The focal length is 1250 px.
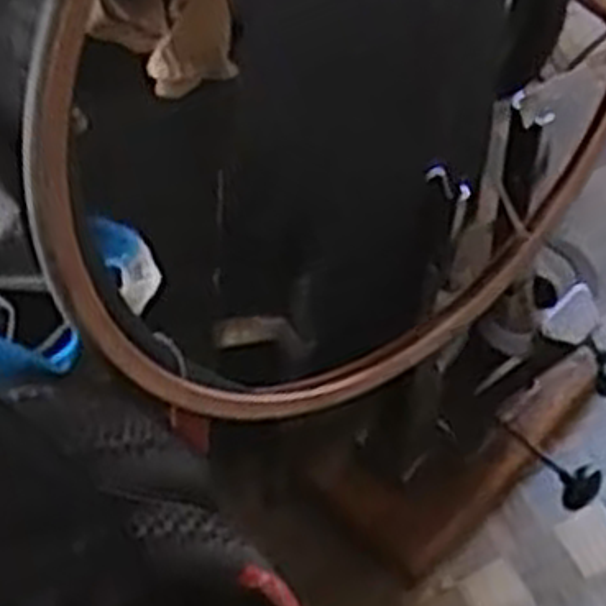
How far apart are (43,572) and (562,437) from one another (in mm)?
758

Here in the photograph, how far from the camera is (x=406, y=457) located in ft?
4.551

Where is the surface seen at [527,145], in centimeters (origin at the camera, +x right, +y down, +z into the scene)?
(20.4, -14.3, 111.9)

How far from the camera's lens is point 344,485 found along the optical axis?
4.650ft

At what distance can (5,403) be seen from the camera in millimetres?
804

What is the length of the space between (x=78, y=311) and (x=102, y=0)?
212 millimetres

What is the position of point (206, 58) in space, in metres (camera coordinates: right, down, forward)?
(-0.061, -0.152, 0.770)

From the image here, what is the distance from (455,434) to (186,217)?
0.533m

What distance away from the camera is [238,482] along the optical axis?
4.761 feet

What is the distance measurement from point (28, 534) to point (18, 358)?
0.367 ft

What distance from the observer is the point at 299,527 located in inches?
56.33

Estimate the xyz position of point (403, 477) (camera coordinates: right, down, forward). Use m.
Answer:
(0.110, 0.188, 1.397)

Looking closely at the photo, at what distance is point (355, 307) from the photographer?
1.185 m

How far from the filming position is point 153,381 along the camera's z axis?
911mm

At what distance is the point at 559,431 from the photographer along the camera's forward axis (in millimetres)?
1464

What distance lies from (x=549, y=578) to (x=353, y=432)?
266 millimetres

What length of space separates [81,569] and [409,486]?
22.27 inches

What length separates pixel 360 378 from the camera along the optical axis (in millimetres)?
1074
